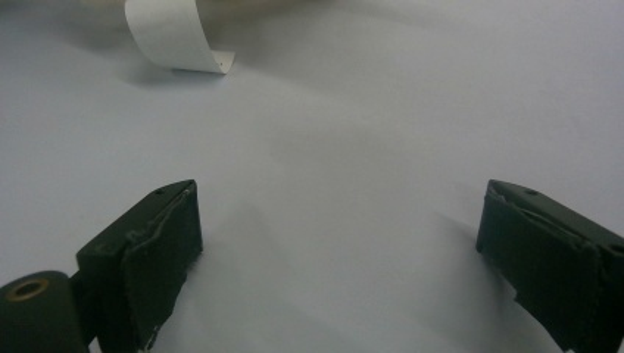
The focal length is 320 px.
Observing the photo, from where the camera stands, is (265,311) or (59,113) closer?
(265,311)

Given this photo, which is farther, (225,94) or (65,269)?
(225,94)

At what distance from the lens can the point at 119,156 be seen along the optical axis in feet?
0.39

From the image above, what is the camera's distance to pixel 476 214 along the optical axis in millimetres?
107

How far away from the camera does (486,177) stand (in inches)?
4.56

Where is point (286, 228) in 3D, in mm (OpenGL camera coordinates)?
(-8, -17, -105)

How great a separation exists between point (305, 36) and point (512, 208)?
14.1 centimetres

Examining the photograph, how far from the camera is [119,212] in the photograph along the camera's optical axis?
0.10 metres

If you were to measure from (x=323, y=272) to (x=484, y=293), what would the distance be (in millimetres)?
47

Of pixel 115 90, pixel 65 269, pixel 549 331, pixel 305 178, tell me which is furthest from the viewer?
pixel 115 90

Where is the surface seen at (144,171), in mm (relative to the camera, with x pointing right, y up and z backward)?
(-56, 2, -106)

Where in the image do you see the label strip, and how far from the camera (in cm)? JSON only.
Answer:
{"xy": [172, 37], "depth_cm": 13.8}

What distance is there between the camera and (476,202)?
11.0cm

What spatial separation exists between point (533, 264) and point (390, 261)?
3.9cm

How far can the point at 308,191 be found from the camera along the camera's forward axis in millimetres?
114

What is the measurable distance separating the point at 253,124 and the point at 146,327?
3.50 inches

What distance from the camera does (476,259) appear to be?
9.8 cm

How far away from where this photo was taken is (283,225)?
4.16 inches
